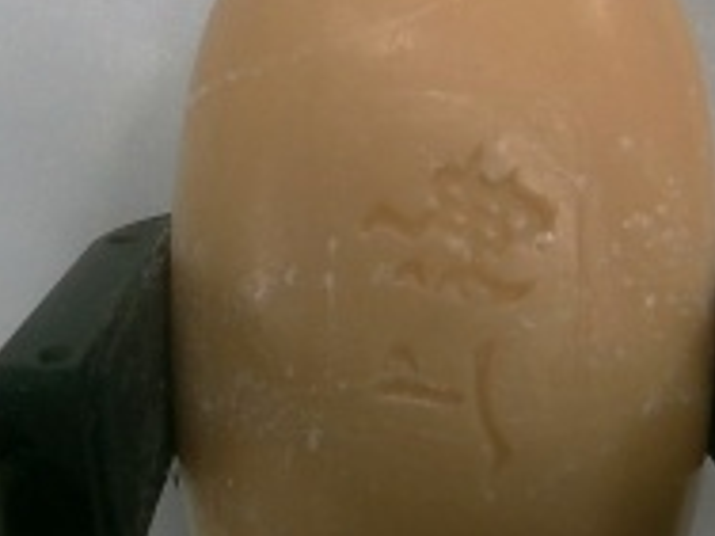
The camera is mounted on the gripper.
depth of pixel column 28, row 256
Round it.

around 10 centimetres

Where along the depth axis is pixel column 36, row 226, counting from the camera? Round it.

around 10 centimetres

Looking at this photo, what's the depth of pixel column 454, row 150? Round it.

around 7 centimetres

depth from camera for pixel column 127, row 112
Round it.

around 10 centimetres

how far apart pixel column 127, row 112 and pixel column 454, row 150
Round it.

around 5 centimetres

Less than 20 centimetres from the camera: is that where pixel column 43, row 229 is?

yes

